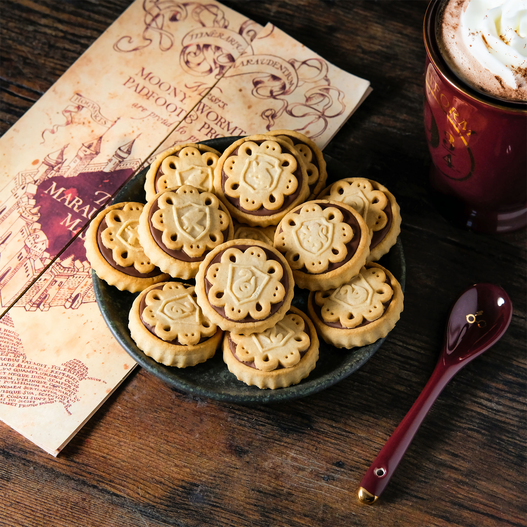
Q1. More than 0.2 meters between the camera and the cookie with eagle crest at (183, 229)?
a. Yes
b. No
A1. a

